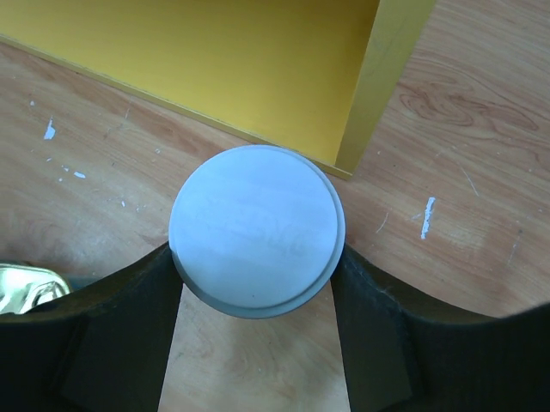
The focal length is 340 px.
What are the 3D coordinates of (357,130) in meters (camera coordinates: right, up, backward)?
(0.036, 0.031, -0.142)

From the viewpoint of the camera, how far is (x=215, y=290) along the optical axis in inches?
4.53

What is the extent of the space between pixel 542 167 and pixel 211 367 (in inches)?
8.80

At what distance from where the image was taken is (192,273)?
0.387ft

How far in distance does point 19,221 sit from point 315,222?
0.666ft

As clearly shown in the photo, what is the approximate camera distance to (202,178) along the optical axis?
12.6cm

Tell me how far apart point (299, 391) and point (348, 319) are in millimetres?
92

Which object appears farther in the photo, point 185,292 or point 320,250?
point 185,292

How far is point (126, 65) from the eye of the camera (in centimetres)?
22.4

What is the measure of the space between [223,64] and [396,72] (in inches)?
5.76

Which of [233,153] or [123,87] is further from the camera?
[123,87]

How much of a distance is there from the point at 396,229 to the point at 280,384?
0.354 ft

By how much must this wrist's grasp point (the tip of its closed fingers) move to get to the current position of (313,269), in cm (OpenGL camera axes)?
(2.0, -0.3, 3.4)

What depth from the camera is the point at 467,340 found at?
46mm

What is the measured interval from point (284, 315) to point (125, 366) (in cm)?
11.2

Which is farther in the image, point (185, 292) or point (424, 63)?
point (424, 63)

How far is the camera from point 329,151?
196 mm

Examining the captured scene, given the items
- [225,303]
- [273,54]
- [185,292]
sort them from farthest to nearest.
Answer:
1. [273,54]
2. [185,292]
3. [225,303]

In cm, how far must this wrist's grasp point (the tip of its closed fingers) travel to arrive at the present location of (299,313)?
6.1

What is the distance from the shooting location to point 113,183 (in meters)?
0.21

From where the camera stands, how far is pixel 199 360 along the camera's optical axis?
0.608 feet

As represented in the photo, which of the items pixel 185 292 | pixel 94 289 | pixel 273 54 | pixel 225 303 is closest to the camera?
pixel 94 289

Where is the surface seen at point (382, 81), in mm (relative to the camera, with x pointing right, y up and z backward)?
(35, 39, -106)

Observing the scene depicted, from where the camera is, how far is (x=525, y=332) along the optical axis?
38 millimetres

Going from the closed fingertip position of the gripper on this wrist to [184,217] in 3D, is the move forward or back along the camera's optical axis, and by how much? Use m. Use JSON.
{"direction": "back", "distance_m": 0.026}

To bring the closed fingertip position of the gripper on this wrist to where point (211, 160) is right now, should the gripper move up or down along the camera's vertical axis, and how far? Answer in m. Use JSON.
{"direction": "up", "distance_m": 0.036}

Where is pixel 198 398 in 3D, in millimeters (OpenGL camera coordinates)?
(-40, -106, -181)
